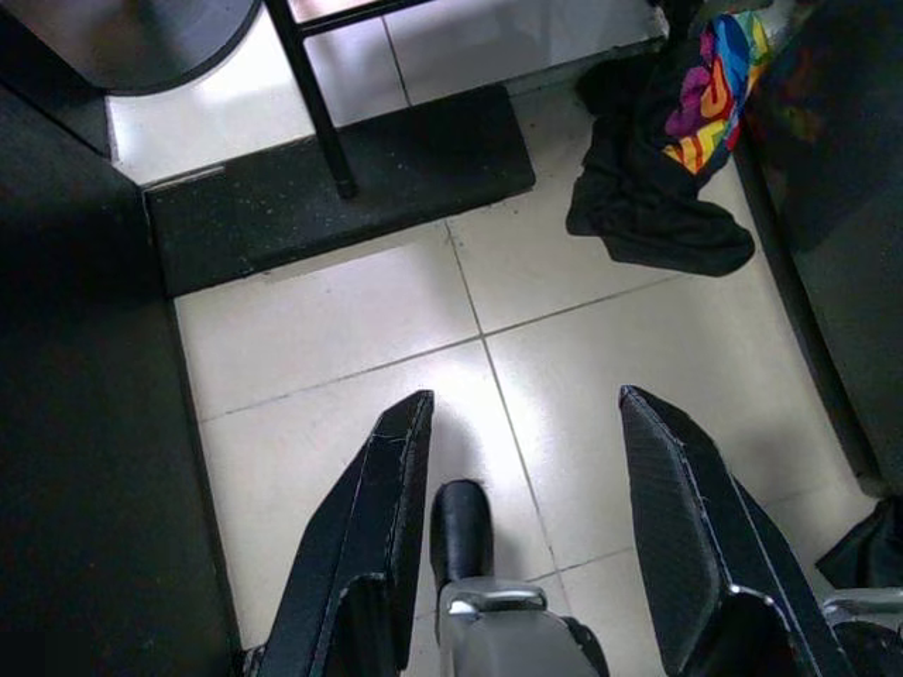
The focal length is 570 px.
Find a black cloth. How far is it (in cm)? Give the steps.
Location: (635, 198)
Endpoints: (611, 61), (669, 268)
Apparent span = sqrt((669 - 611)^2 + (268 - 61)^2) = 215 px
Physical span: about 27.7 cm
Depth = focal length * physical span / apparent span = 570 * 27.7 / 215 = 73.4 cm
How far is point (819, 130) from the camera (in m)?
0.579
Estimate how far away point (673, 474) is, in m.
0.085
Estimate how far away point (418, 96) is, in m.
0.733
